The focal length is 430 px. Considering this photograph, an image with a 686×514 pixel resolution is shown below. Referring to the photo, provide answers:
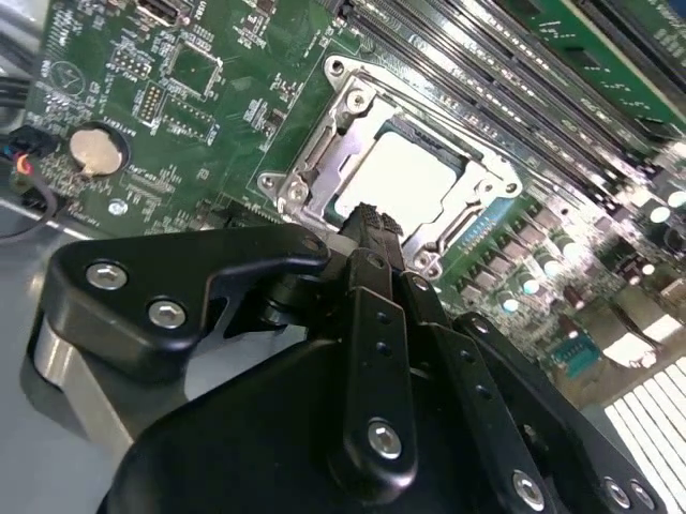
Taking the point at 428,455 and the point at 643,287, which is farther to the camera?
the point at 643,287

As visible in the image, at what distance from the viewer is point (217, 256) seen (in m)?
0.089

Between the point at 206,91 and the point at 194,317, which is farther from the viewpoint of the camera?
the point at 206,91

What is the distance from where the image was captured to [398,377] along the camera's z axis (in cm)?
7.7

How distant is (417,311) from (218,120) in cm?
11.5

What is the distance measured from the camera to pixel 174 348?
0.067 meters

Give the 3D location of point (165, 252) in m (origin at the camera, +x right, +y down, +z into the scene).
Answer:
(-0.034, -0.001, 0.082)

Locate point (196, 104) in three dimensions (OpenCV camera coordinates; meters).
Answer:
(-0.057, -0.060, 0.167)

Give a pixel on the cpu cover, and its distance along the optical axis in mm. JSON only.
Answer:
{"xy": [323, 150], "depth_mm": 173}

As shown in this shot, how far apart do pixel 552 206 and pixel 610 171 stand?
0.027 meters

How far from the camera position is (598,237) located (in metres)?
0.208

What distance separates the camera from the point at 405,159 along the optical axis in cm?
17.3

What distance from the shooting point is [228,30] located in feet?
0.501

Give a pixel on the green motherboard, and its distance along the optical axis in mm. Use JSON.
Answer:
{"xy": [230, 75], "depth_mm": 161}

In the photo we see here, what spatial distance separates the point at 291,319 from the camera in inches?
4.32

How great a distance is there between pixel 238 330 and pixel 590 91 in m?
0.162

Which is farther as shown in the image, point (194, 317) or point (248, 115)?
point (248, 115)

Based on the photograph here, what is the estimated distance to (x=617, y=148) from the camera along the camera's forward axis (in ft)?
0.587

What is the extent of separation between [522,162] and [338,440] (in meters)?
0.161
